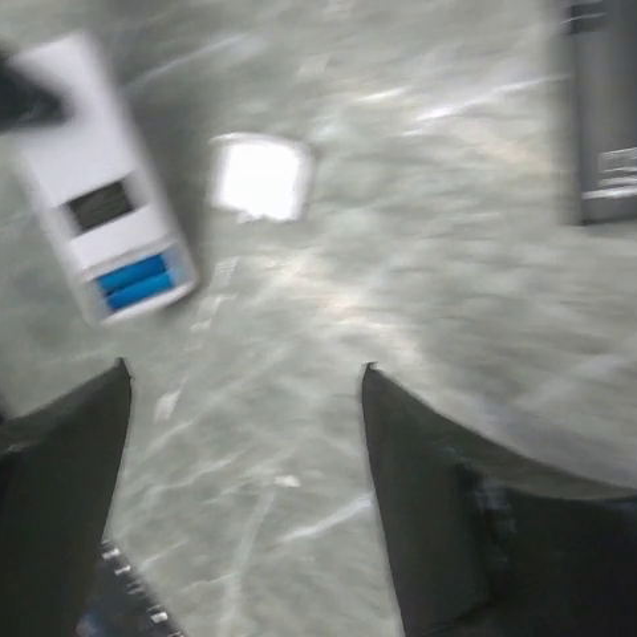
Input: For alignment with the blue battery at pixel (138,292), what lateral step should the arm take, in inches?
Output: 2.4 inches to the left
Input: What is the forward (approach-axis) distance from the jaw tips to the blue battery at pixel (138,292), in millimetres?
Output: around 102 millimetres
